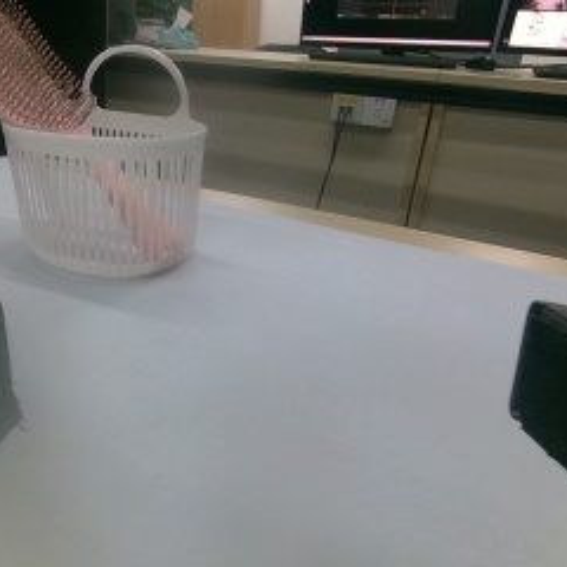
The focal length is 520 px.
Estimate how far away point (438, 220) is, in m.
1.463
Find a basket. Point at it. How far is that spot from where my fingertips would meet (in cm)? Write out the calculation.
Where the fingertips would meet: pixel (254, 312), depth: about 11.2 cm
Basket: pixel (109, 178), depth: about 30.8 cm
Forward = object depth - fingertip depth = 30.8 - 11.2 = 19.6 cm
Right of the fingertips: about -7.1 cm
Down from the fingertips: about -6.9 cm
Distance = sqrt(forward^2 + right^2 + down^2) = sqrt(19.6^2 + (-7.1)^2 + (-6.9)^2) = 22.0 cm
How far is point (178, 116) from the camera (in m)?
0.356
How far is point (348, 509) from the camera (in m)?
0.187
